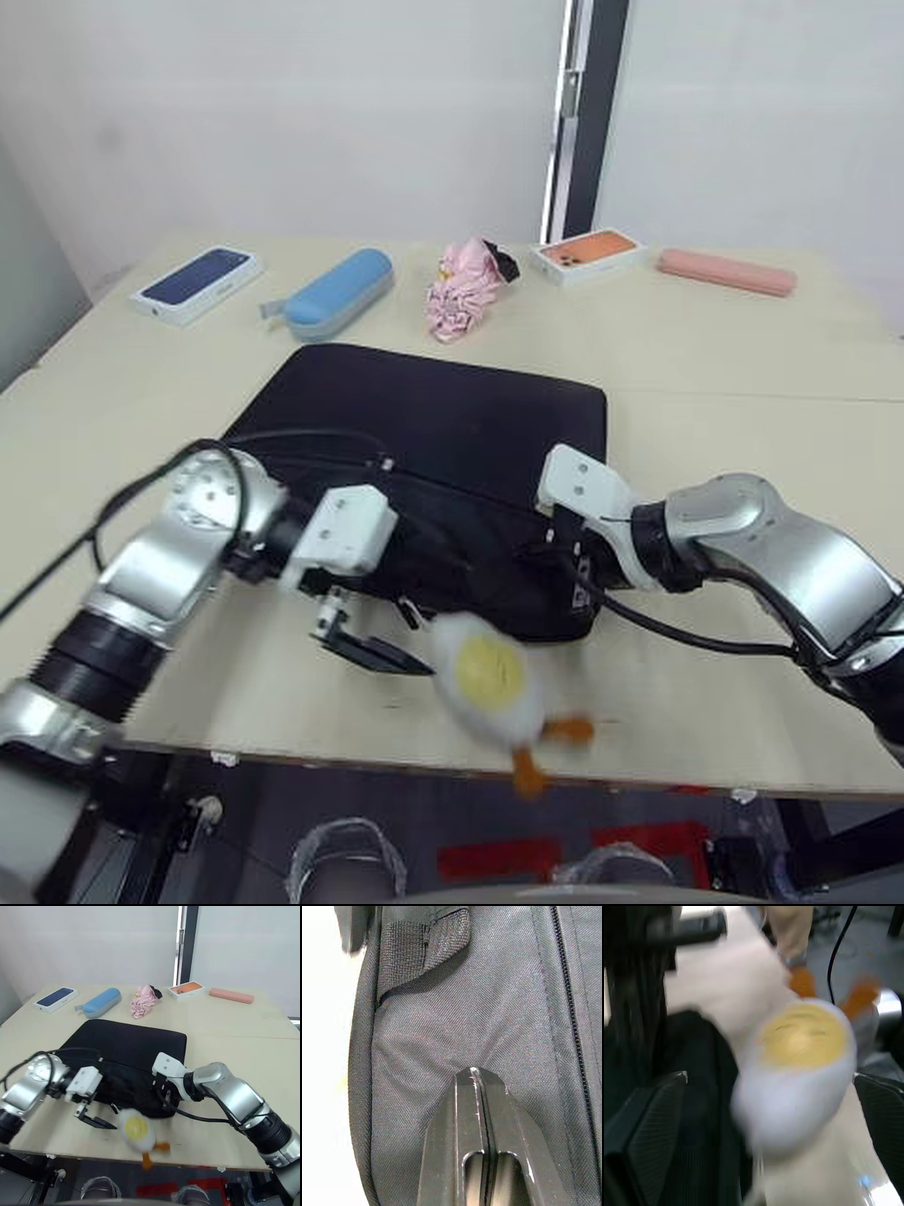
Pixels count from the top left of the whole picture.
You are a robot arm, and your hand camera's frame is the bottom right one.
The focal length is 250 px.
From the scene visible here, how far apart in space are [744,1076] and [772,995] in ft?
0.450

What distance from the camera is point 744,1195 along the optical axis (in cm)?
11.9

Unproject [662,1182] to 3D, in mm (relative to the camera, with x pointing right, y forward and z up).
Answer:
(-27, 73, -38)

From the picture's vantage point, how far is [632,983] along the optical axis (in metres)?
0.131

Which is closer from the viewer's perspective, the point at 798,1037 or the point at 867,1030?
the point at 798,1037

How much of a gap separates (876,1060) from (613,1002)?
0.362 meters

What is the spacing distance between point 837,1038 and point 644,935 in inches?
4.43

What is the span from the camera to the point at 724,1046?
0.569 feet

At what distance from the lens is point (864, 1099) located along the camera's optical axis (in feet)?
0.316

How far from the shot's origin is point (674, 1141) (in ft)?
0.273

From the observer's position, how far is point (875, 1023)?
13.65 inches

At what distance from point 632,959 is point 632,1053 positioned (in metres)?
0.052

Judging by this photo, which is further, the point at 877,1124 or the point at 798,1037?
the point at 798,1037

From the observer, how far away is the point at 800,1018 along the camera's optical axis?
13.9 centimetres

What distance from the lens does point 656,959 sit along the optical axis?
5.38 inches

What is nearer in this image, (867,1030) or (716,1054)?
(716,1054)

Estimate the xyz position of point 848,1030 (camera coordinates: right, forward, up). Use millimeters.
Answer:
(52, 138, 14)
